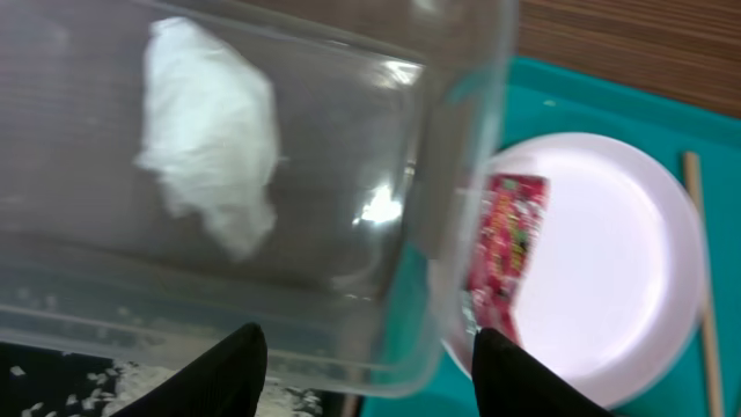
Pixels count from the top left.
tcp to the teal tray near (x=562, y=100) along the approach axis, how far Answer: 19.0 cm
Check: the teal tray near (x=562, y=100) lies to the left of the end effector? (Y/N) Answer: N
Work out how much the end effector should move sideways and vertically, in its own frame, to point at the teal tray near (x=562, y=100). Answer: 12.9 cm to the right, then 2.7 cm up
